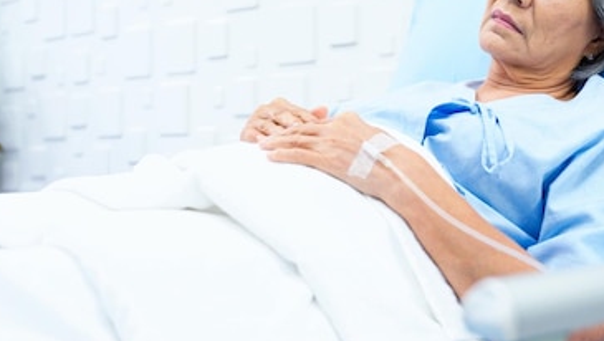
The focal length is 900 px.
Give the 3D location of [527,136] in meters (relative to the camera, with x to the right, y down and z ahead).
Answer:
(0.34, -0.05, 1.35)

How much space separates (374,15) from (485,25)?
2.99ft

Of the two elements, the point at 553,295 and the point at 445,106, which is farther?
the point at 445,106

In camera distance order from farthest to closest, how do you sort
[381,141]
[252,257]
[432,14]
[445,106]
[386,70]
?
[386,70]
[432,14]
[445,106]
[381,141]
[252,257]

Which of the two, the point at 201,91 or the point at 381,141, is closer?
the point at 381,141

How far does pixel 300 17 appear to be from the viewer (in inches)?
105

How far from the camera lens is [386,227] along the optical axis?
1.13m

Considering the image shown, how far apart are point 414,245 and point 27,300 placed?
0.46m

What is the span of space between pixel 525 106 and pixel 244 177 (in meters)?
0.54

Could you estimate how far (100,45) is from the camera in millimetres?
3378

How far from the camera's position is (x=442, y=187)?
118cm

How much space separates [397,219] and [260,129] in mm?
523

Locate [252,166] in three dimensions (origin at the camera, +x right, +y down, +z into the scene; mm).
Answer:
(-64, -6, 1180)

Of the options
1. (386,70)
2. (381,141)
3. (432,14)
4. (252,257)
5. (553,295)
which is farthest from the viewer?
(386,70)

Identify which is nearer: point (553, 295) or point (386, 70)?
point (553, 295)

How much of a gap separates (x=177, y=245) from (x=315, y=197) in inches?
7.8

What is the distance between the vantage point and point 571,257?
1.17 metres

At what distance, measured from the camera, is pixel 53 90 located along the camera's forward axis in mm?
3586

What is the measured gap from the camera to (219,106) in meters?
2.92

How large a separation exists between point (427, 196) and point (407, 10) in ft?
4.28

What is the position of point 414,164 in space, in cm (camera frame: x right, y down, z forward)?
(15, -1, 121)

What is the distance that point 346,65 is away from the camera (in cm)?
254

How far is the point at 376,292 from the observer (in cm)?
104
